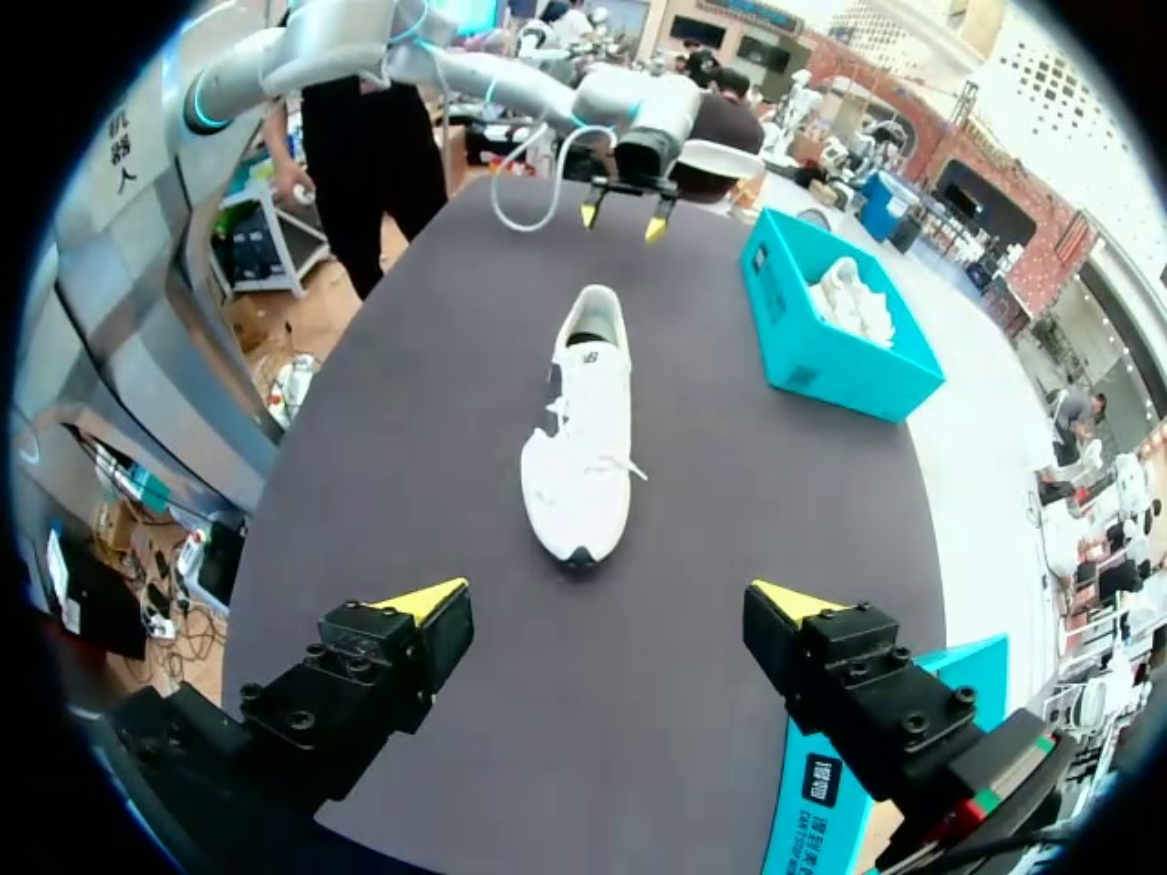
Input: If a sheet slid horizontally across the camera's lens and covered the shoe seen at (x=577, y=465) before the shoebox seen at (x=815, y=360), which side did it come in from, left or right?
Output: Left
Input: Does a push to the left in the image carry the shoebox toward or away from the shoe?
Output: Toward
